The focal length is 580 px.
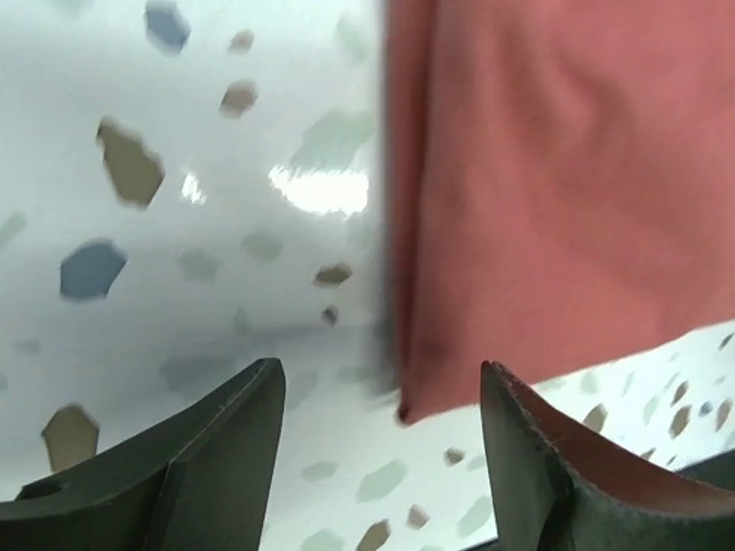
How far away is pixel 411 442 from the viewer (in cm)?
20.2

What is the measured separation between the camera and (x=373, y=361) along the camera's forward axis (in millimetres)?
181

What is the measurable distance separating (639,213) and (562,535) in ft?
0.450

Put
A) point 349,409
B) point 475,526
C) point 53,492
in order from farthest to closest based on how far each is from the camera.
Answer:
point 475,526
point 349,409
point 53,492

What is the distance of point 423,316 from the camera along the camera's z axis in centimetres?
16.7

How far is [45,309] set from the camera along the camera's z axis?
134 mm

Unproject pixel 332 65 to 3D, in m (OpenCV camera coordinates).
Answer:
(-0.008, -0.051, 0.141)

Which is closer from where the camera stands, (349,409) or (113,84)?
(113,84)

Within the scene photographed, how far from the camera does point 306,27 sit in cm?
13.5

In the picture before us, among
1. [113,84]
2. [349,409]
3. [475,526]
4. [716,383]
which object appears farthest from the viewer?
[716,383]

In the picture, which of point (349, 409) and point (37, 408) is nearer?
point (37, 408)

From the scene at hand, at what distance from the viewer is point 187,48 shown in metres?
0.126

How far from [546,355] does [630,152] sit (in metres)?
0.070

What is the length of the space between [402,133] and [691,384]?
0.710 feet

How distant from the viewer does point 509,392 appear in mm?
112

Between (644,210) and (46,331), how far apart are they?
170 mm

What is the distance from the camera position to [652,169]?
0.556ft

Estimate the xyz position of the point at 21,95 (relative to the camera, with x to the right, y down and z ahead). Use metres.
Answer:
(-0.068, -0.035, 0.117)

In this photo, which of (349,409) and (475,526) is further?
(475,526)

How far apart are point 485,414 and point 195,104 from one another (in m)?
0.096

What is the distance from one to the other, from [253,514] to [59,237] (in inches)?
2.86

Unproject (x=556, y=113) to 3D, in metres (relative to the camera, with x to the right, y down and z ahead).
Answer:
(0.052, -0.044, 0.153)

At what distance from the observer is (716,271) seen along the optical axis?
0.201 meters
